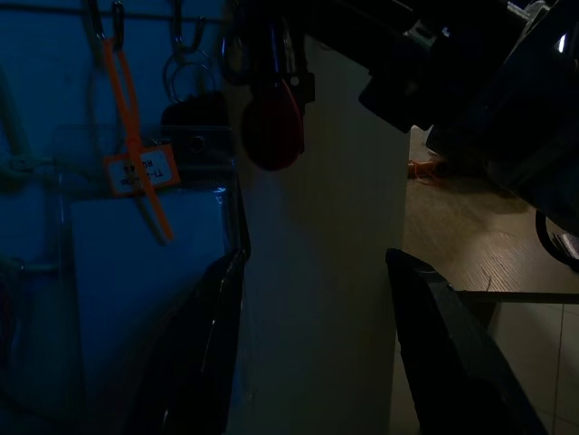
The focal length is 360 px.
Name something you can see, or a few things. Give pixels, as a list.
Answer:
- clear card sleeve (145,272)

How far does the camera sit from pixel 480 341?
2.75 inches

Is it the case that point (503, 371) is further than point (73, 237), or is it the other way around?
point (73, 237)

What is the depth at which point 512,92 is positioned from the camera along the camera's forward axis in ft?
0.353

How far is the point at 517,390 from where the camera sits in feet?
0.202

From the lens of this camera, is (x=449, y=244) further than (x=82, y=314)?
Yes

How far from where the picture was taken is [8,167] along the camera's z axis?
0.111m

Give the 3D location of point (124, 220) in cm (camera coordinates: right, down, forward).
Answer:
(-4.9, 0.1, 10.7)

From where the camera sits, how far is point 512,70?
4.12 inches

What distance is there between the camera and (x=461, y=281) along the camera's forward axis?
43.1 centimetres

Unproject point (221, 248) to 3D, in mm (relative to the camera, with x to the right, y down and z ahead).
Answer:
(-22, 10, 117)

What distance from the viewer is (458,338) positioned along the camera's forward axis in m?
0.069

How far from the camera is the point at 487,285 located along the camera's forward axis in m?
0.422

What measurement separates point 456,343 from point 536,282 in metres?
0.445

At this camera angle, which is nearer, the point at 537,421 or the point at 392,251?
the point at 537,421

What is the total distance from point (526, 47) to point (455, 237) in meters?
0.470

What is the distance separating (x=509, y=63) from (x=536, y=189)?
4.6 cm

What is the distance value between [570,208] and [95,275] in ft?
0.509
